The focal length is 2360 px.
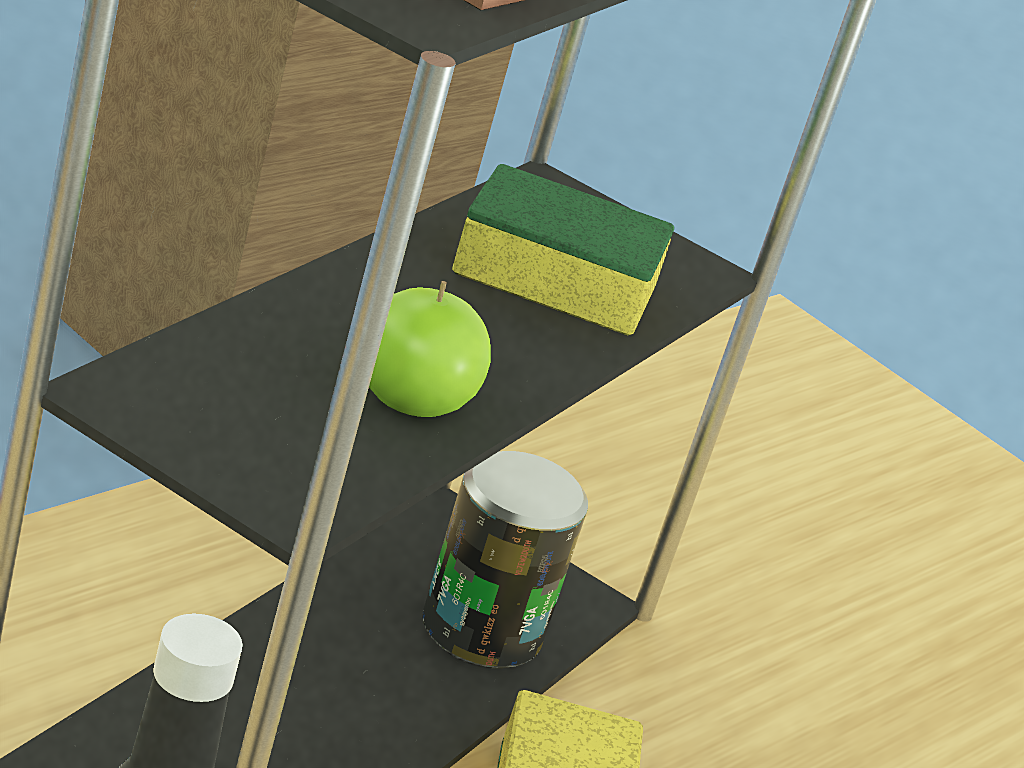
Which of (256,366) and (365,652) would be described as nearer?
(256,366)

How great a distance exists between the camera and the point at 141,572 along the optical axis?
138.5 centimetres

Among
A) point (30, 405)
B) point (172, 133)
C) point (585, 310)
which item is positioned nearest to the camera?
point (30, 405)

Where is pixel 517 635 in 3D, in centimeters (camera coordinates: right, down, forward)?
(0.3, 14.6, 136.8)

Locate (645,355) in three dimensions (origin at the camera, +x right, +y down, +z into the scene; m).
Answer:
(0.071, -0.015, 1.248)

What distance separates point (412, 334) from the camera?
1.099 meters

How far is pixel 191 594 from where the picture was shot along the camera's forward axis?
1379 mm

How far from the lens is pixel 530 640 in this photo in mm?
1378

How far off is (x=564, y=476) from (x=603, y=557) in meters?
0.163

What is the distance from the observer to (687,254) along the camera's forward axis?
4.444ft

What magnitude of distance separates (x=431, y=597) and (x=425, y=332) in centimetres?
32.3

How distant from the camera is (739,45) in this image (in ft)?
13.120

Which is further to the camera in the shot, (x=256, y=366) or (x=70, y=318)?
(x=70, y=318)

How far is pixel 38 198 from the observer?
116.25 inches

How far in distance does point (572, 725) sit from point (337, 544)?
1.034 feet

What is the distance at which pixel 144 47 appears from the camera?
2507 millimetres

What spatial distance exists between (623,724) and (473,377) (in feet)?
0.954
